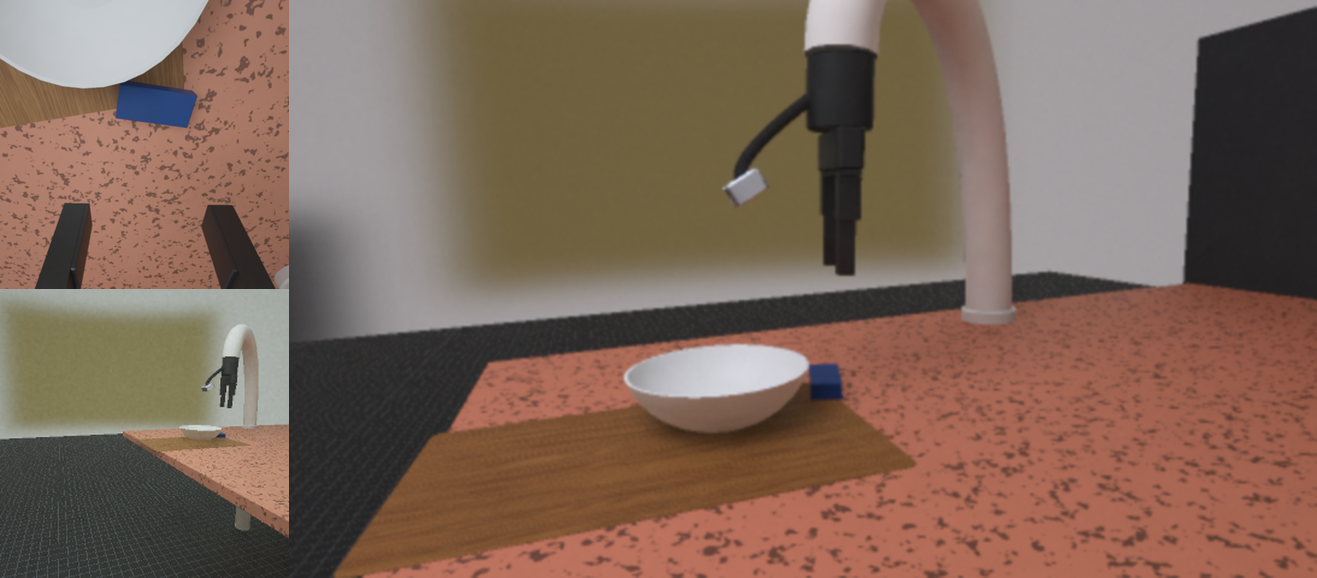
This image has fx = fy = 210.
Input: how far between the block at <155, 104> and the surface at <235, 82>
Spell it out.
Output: nine centimetres
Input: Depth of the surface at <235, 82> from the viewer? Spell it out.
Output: twenty-two centimetres
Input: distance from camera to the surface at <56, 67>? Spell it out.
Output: sixteen centimetres
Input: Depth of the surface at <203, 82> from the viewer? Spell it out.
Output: twenty-two centimetres
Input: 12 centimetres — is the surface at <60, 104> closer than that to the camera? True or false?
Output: false
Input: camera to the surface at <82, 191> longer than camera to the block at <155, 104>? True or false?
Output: true
